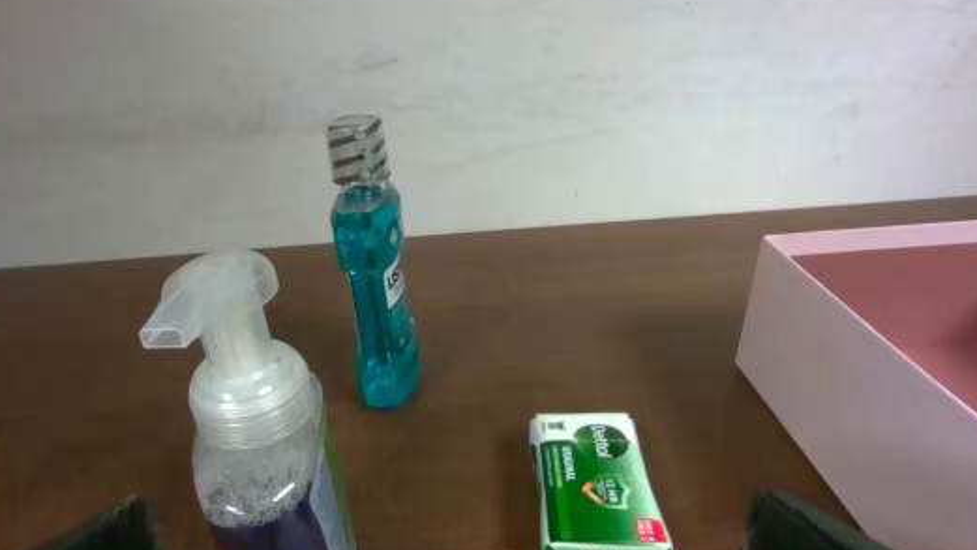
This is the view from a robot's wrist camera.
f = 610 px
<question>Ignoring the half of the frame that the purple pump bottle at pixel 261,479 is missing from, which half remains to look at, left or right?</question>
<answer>left</answer>
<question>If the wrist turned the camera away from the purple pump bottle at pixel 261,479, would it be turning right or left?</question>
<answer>right</answer>
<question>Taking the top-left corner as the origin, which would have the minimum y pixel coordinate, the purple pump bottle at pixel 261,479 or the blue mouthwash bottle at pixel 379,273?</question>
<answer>the blue mouthwash bottle</answer>
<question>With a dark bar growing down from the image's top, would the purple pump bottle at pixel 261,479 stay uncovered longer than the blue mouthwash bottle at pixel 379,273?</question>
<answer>yes</answer>
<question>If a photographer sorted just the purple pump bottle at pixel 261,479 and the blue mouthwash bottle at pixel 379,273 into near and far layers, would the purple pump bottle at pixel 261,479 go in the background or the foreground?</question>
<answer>the foreground</answer>
